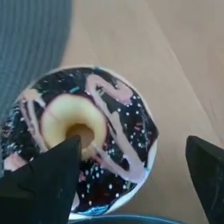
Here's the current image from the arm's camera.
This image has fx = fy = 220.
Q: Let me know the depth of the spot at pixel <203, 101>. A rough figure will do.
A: about 13 centimetres
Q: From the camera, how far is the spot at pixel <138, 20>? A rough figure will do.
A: about 15 centimetres
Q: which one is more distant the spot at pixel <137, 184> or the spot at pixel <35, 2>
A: the spot at pixel <35, 2>
